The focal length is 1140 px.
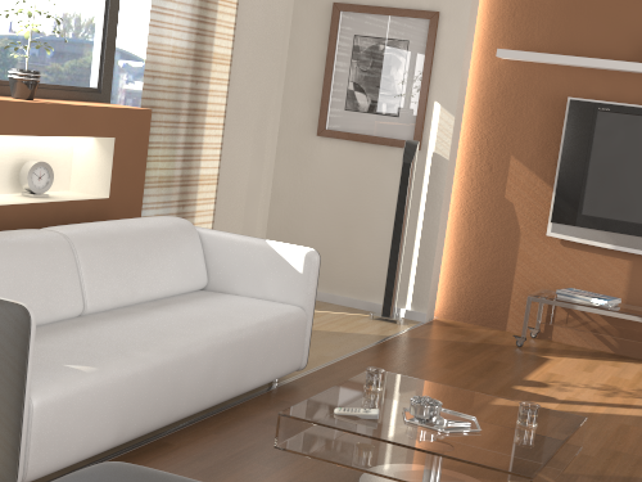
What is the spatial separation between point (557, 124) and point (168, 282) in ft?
10.2

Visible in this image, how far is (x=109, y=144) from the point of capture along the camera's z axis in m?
5.86

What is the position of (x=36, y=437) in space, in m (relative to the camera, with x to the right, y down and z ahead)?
(-0.91, 0.63, 3.59)

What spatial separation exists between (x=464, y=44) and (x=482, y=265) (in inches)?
57.0

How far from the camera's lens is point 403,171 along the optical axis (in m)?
7.23

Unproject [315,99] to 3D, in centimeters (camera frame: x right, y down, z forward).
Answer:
(-4, -95, 769)

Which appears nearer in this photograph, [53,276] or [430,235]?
[53,276]

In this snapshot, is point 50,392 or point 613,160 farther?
point 613,160

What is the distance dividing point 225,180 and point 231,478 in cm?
339

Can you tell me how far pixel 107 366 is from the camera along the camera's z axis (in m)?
3.96

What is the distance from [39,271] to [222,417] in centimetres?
100

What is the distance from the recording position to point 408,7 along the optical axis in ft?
24.2

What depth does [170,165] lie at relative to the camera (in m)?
6.54

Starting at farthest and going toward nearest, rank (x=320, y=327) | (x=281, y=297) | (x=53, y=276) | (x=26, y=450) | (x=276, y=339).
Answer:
(x=320, y=327) → (x=281, y=297) → (x=276, y=339) → (x=53, y=276) → (x=26, y=450)

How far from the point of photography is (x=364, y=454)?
399 centimetres

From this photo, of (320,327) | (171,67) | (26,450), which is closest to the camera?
(26,450)

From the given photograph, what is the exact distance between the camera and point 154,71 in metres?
6.23

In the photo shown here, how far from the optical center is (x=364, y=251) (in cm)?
763

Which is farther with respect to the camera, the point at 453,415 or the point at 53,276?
the point at 53,276

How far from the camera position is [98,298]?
189 inches

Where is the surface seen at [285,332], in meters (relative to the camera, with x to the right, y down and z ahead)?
(-0.16, 0.42, 5.25)

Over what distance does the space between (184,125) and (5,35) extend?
4.57 ft

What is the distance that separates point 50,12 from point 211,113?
1.39m
